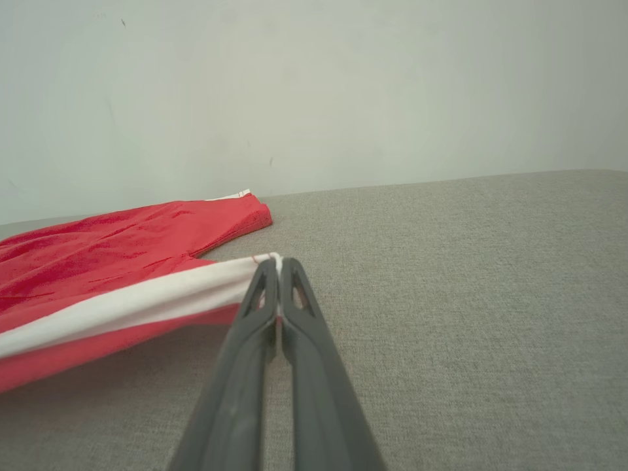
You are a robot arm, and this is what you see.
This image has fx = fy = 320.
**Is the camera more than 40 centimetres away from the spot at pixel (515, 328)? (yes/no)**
no

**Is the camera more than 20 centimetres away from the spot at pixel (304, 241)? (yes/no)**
yes

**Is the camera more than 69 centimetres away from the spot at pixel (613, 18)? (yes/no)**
no

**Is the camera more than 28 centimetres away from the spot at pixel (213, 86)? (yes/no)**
yes

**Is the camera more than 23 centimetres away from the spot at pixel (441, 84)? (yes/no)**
yes

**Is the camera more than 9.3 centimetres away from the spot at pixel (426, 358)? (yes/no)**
yes

